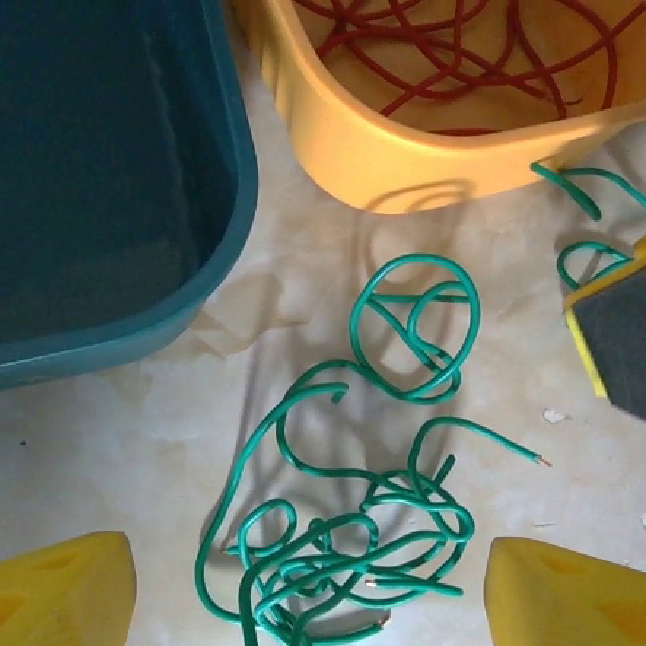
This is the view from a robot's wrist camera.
Going 2 inches along the direction the fingers point: short of the orange bin at x=432, y=148 still? Write 1 for yes and 0 for no.

1

Is the orange bin at x=432, y=148 left or right of the robot hand?

right

Which direction along the image's vertical axis must the gripper shift to point at the orange bin at x=432, y=148?

up

